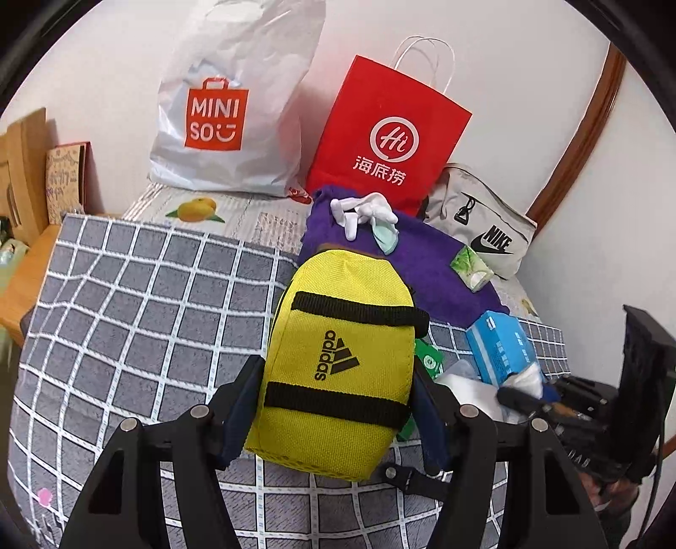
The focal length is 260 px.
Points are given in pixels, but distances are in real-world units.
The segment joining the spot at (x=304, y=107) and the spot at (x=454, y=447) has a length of 544 mm.
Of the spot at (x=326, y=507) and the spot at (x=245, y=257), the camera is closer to the spot at (x=326, y=507).
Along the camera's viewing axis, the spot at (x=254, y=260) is 273 mm out.
